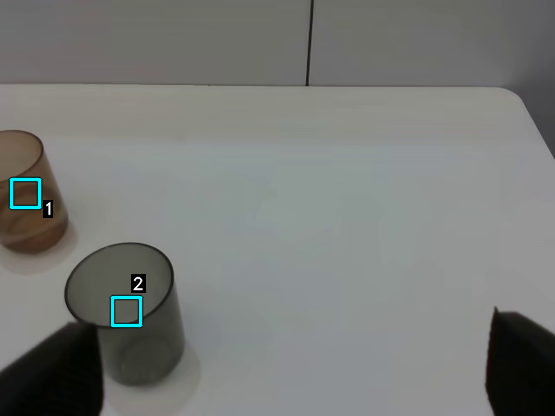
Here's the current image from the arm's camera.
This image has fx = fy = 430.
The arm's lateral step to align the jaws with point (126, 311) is 11.9 cm to the left.
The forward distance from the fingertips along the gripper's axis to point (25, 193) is 27.1 cm.
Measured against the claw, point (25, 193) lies left.
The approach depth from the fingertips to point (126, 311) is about 19.3 cm.
